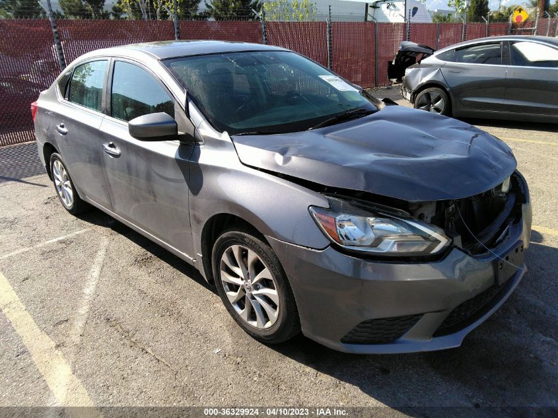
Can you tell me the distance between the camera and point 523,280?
320cm

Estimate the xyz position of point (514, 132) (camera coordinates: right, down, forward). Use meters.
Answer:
(3.94, -1.28, 7.57)

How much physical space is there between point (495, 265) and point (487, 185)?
16.2 inches

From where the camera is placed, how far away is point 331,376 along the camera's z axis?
8.09ft

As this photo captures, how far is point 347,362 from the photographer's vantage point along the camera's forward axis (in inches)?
101

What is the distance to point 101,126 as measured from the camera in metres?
3.67

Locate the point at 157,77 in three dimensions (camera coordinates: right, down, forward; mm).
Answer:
(-848, -917, 3164)

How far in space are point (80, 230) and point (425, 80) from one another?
21.3 feet

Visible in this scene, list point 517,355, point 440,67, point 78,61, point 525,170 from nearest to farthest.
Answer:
point 517,355 < point 78,61 < point 525,170 < point 440,67

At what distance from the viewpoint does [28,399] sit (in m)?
2.45

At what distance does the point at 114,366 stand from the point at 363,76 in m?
13.0

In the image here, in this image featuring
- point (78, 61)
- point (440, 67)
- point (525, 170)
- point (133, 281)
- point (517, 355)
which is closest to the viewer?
point (517, 355)

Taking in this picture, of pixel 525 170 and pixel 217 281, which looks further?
pixel 525 170

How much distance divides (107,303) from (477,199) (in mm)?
2581

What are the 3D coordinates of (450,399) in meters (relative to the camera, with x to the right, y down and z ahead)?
(0.85, 0.94, 2.24)

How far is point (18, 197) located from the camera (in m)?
5.81

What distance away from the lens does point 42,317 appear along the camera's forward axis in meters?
3.17

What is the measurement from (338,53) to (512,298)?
37.2ft

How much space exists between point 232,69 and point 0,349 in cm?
243

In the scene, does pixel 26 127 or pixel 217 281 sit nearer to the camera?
pixel 217 281

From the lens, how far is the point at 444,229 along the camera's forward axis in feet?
7.25

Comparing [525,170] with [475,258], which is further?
[525,170]

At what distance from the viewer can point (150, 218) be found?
335 centimetres
